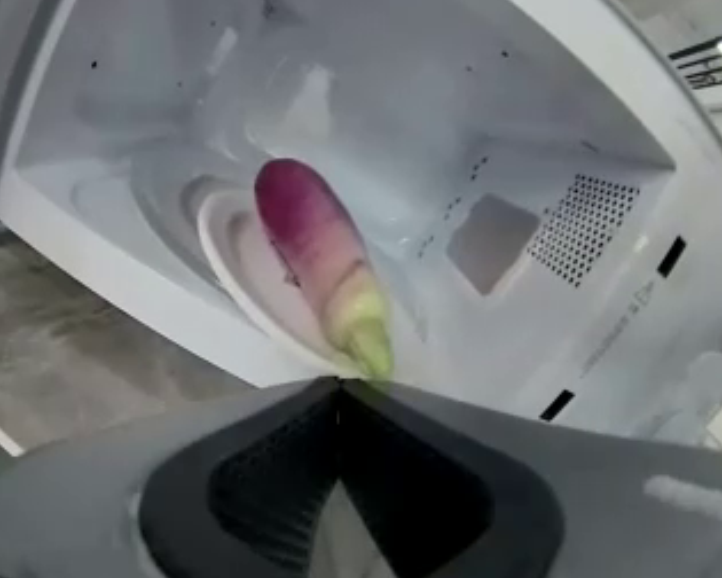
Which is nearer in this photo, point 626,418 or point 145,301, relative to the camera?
point 145,301

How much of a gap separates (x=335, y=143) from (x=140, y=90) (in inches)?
8.48

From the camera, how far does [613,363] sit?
167mm

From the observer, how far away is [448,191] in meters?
0.377

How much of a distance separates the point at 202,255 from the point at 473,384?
16.1 cm

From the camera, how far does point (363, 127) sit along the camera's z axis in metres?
0.356

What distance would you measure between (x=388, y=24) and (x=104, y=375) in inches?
11.48

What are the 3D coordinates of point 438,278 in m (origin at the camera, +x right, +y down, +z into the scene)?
(0.070, -0.008, 0.311)

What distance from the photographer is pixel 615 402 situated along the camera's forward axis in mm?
171

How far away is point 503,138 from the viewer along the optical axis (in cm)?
30.3

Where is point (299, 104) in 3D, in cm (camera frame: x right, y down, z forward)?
(-6.9, -20.4, 34.3)

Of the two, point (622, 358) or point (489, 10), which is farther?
point (622, 358)

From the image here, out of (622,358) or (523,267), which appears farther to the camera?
(523,267)

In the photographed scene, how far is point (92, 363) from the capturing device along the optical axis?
0.130 meters

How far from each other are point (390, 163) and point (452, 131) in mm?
79

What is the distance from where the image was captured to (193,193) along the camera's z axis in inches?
8.83

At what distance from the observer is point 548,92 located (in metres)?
0.178

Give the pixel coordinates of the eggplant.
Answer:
[315,255]
